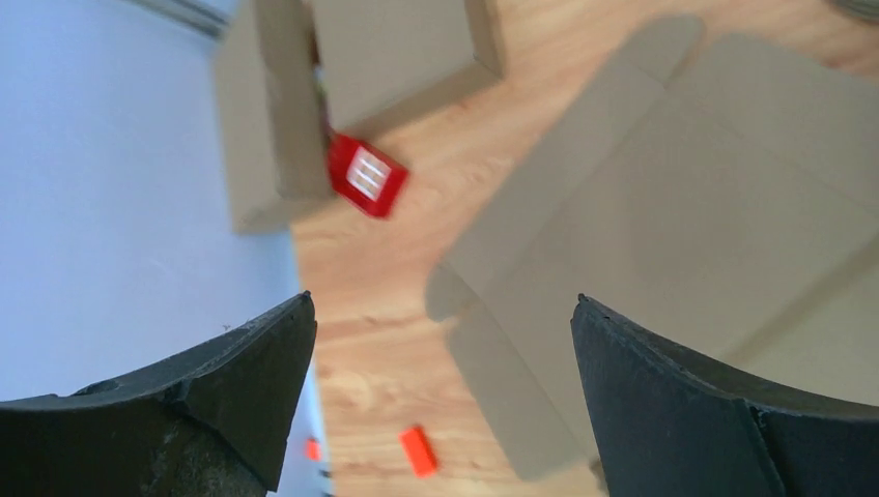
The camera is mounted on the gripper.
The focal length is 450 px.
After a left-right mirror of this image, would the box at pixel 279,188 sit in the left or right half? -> Right
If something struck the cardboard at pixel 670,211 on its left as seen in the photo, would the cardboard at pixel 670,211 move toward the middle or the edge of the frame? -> The edge
